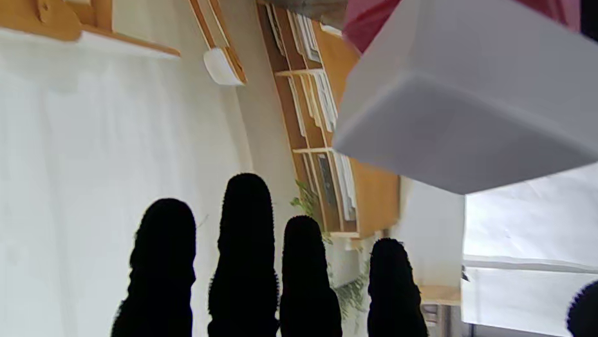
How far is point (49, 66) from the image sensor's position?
1.032 feet

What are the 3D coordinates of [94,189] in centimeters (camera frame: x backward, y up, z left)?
(-30.7, -1.8, 17.1)

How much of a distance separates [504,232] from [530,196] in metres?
0.211

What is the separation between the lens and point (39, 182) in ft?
0.935

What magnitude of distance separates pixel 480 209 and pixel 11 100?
72.06 inches

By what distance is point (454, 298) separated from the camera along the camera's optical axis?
905 mm

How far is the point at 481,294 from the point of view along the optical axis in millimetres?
1710

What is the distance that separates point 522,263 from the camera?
1.598 m

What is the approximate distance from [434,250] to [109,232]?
75.1cm

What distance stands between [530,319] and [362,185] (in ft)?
5.288

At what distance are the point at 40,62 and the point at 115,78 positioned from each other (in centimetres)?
5.7

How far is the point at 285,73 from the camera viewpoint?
0.500 metres

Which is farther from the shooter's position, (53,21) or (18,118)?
(53,21)

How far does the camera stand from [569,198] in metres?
1.510

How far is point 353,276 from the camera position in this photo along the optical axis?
0.497 m

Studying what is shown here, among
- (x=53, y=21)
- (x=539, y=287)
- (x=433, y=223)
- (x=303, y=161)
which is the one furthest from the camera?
(x=539, y=287)

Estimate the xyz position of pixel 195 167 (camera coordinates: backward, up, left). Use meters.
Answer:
(-0.370, 0.000, 0.105)

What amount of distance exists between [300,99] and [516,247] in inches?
63.20

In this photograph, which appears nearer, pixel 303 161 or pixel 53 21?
pixel 53 21

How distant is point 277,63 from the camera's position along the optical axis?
49.8cm

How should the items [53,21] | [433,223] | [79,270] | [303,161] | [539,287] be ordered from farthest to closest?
[539,287]
[433,223]
[303,161]
[53,21]
[79,270]

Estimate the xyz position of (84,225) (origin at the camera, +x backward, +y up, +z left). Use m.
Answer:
(-0.295, -0.047, 0.173)
